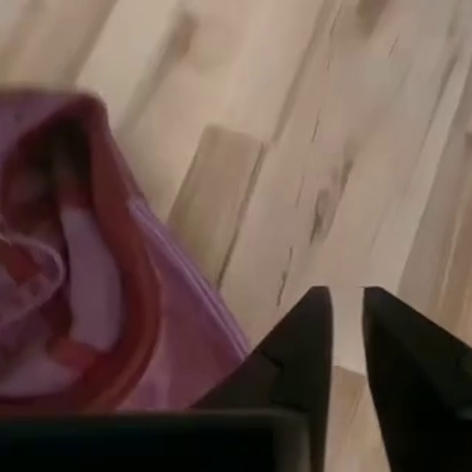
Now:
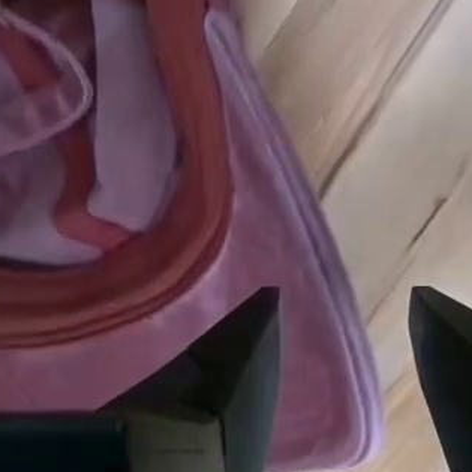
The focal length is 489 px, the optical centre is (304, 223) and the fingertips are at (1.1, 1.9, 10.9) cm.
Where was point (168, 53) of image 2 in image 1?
[109, 230]
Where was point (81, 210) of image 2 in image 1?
[66, 338]
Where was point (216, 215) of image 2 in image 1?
[152, 314]
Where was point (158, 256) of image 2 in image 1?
[119, 363]
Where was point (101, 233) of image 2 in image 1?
[80, 354]
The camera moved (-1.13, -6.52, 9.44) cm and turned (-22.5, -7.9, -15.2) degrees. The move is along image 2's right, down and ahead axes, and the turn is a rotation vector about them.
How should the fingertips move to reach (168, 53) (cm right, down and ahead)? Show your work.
Same point in image 1: (109, 230)
Lens distortion: small
Corrected for the turn = (109, 230) rotated by (22.5, 7.9, 15.2) degrees = (201, -12)
Parallax in y = -12 - 53 = -65 px
Pixels from centre = -12 - 223 = -235 px
Depth = (focal length × move down - pixels from centre × move ahead) / parallax = (489 × (-6.52) - (-235) × 9.44) / (-65) = (-3188.28 - (-2218.4)) / (-65) = -969.88 / (-65) = 14.9 cm
Right of the camera = (x - centre x) × depth / focal length = (168 - 304) × 14.9 / 489 = -4.1 cm
Down from the camera = (y - centre y) × depth / focal length = (53 - 223) × 14.9 / 489 = -5.2 cm
Offset = (right, down, depth) - fingertips = (-4.1, -5.2, 14.9) - (1.1, 1.9, 10.9) = (-5.2, -7.1, 4.0) cm
Between the fingers? no
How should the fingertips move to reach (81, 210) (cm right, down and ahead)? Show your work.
Same point in image 1: (66, 338)
Lens distortion: small
Corrected for the turn = (66, 338) rotated by (22.5, 7.9, 15.2) degrees = (147, 89)
Parallax in y = 89 - 210 = -121 px
Pixels from centre = 89 - 223 = -134 px
Depth = (focal length × move down - pixels from centre × move ahead) / parallax = (489 × (-6.52) - (-134) × 9.44) / (-121) = (-3188.28 - (-1264.96)) / (-121) = -1923.32 / (-121) = 15.9 cm
Right of the camera = (x - centre x) × depth / focal length = (81 - 304) × 15.9 / 489 = -7.3 cm
Down from the camera = (y - centre y) × depth / focal length = (210 - 223) × 15.9 / 489 = -0.4 cm
Offset = (right, down, depth) - fingertips = (-7.3, -0.4, 15.9) - (1.1, 1.9, 10.9) = (-8.4, -2.3, 5.0) cm
Between the fingers? no
